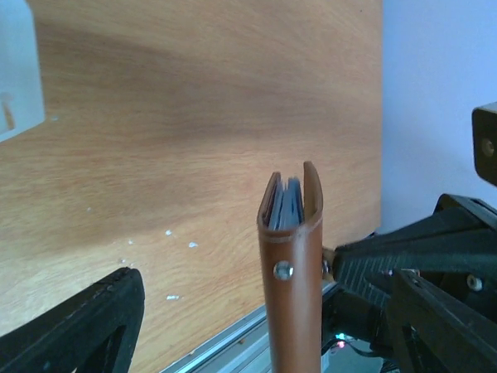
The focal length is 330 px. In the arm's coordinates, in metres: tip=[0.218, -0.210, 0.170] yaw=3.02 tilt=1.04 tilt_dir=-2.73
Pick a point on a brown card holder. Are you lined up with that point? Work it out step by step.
Brown card holder: pixel (293, 290)
Going straight down, the gripper lands at: (38, 226)
Error right in the image ≈ 0.023 m
Error up in the image ≈ -0.009 m
Image right, in the arm's axes = (cos(yaw), sin(yaw)) = (cos(3.02), sin(3.02)) = (-0.993, 0.121)
Image up, in the arm's axes = (-sin(yaw), cos(yaw)) = (-0.121, -0.993)
Move = error right × image right + error up × image up = 0.023 × (-0.993, 0.121) + (-0.009) × (-0.121, -0.993) = (-0.022, 0.012) m
New position = tip + move = (0.218, -0.210) + (-0.022, 0.012) = (0.196, -0.198) m
Distance to move = √((-0.022)² + 0.012²) = 0.025 m
Lined up (within 0.02 m)? 0.025 ≥ 0.02, so no
